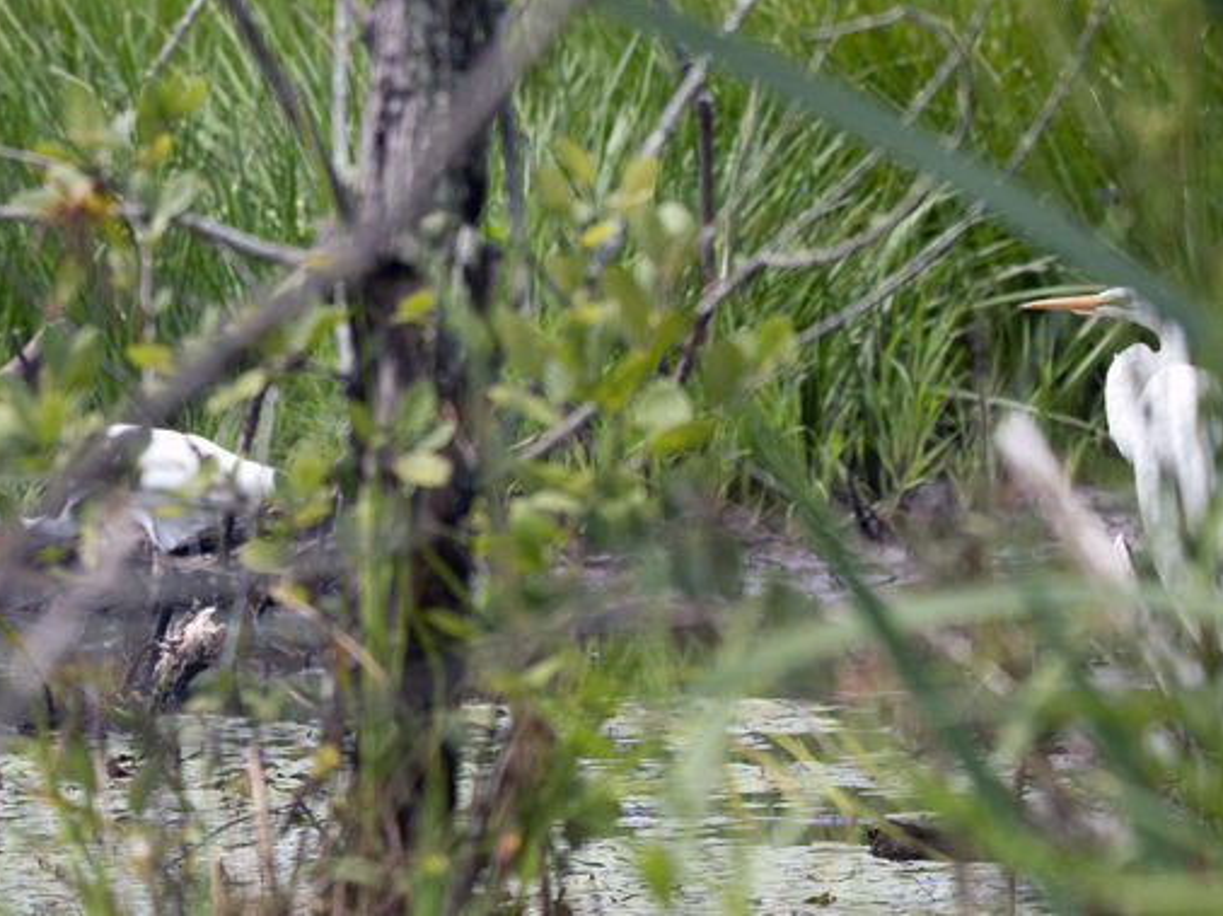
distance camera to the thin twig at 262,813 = 4573 millimetres
